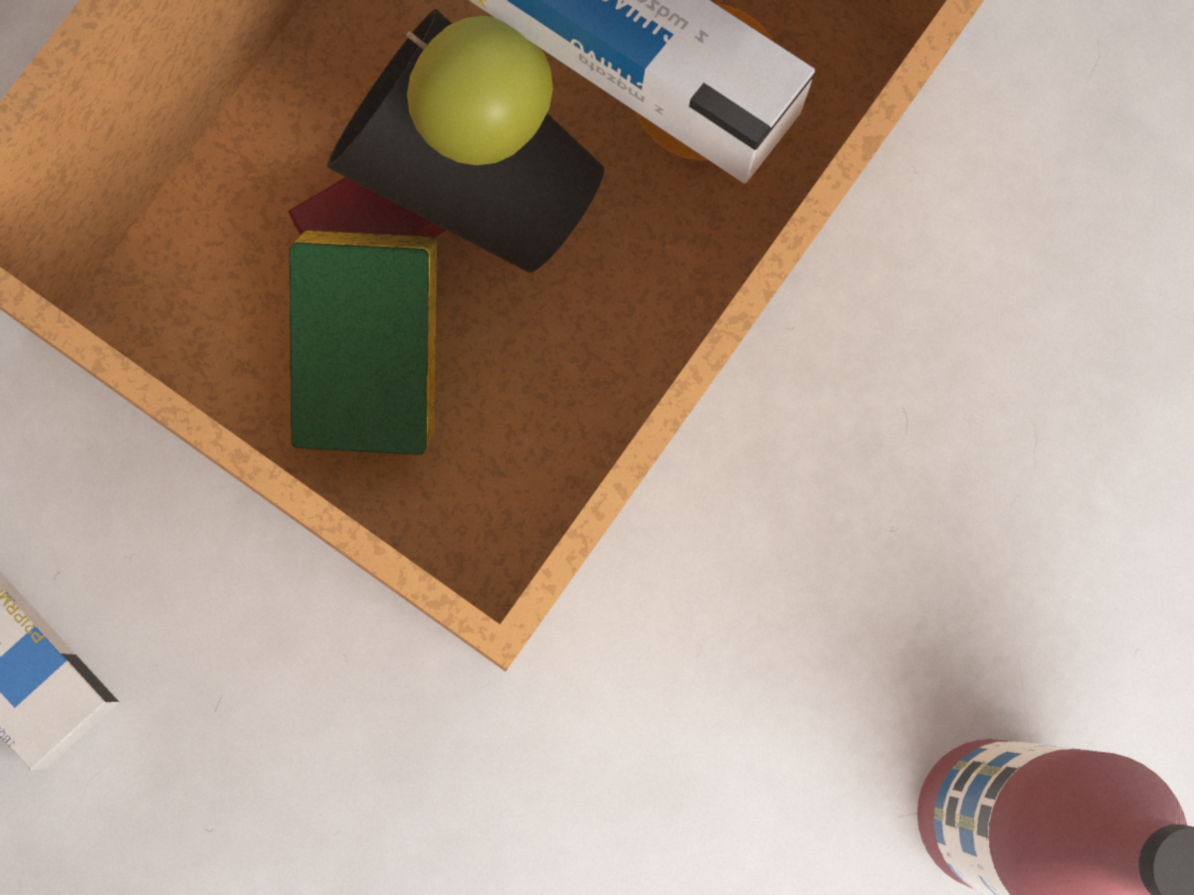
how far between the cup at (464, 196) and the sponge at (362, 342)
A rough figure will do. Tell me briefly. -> The cup at (464, 196) and the sponge at (362, 342) are 90 millimeters apart.
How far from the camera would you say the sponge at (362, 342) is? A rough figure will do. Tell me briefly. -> The distance from the camera to the sponge at (362, 342) is 975 millimeters.
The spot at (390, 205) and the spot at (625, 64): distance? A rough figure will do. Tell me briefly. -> As the crow flies, the spot at (390, 205) to the spot at (625, 64) is 203 millimeters.
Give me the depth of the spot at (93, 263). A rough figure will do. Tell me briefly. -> The spot at (93, 263) sits 1013 millimeters from the camera.
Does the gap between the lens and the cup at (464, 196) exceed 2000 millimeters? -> No
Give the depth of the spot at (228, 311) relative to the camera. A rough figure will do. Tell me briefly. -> The spot at (228, 311) has a depth from the camera of 1029 millimeters.
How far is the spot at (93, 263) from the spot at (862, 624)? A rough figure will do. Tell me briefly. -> A string stretched from the spot at (93, 263) to the spot at (862, 624) would measure 429 millimeters.
